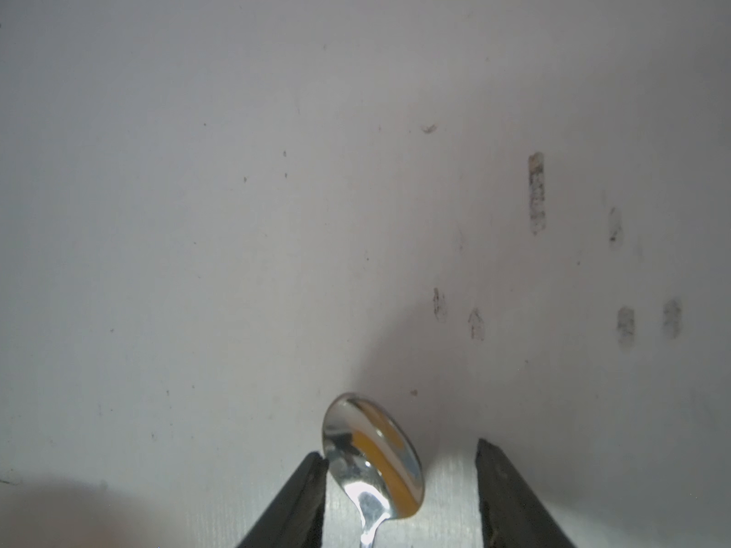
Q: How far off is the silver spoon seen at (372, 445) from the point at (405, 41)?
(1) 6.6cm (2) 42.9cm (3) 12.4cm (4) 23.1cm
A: (3) 12.4cm
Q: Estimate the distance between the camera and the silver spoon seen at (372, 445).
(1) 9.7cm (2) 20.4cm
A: (1) 9.7cm
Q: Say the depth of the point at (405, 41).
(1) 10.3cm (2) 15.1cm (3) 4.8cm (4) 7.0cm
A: (1) 10.3cm
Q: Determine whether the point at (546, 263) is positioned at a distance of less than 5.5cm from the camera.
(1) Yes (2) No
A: (2) No
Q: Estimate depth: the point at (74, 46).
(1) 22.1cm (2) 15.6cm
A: (2) 15.6cm
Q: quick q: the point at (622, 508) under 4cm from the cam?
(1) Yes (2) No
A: (2) No
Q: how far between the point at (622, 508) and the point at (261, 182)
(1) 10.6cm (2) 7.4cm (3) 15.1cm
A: (3) 15.1cm
